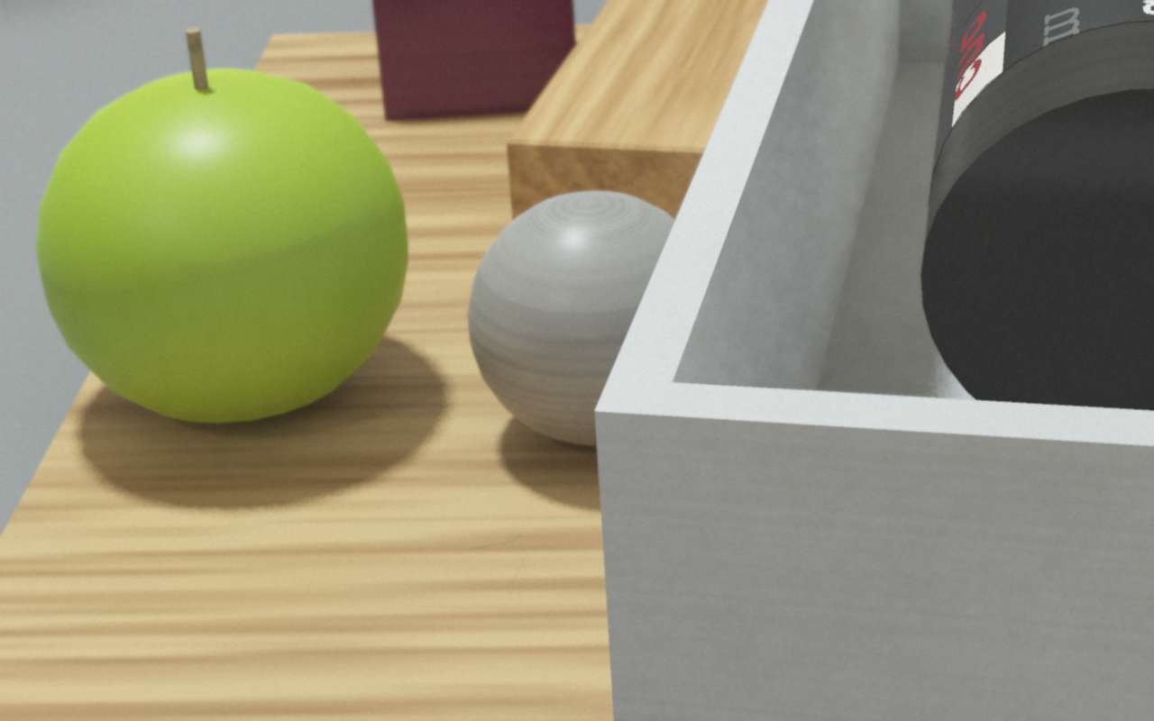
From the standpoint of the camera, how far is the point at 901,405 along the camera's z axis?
0.218 metres

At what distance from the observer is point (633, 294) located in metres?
0.335

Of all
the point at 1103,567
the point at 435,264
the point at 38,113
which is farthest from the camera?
the point at 38,113

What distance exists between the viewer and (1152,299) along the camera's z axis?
23.4 centimetres

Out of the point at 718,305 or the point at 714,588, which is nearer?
the point at 714,588

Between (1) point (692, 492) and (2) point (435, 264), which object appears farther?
(2) point (435, 264)

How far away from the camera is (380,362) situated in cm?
39.1

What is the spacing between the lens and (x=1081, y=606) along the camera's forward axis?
0.219 meters

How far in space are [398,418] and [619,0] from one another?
147 millimetres

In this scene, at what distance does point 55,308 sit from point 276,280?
42 mm

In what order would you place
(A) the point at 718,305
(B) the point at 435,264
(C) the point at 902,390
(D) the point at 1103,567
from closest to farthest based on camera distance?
(D) the point at 1103,567, (A) the point at 718,305, (C) the point at 902,390, (B) the point at 435,264

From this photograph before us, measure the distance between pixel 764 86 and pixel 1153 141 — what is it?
8.6 cm

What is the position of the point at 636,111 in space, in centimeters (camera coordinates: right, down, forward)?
(1.2, -5.0, 42.0)

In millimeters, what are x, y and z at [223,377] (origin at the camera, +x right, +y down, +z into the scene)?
(-58, 3, 348)

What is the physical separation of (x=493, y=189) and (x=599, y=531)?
13.9 centimetres

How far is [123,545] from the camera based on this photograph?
341 millimetres

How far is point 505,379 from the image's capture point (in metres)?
0.344

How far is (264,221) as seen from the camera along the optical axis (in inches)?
13.40

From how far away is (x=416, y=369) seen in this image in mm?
388

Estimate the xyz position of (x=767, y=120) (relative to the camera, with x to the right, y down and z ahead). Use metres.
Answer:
(0.026, -0.033, 0.288)

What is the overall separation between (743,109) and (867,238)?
133mm

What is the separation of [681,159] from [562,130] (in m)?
0.026

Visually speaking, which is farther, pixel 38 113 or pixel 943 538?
pixel 38 113
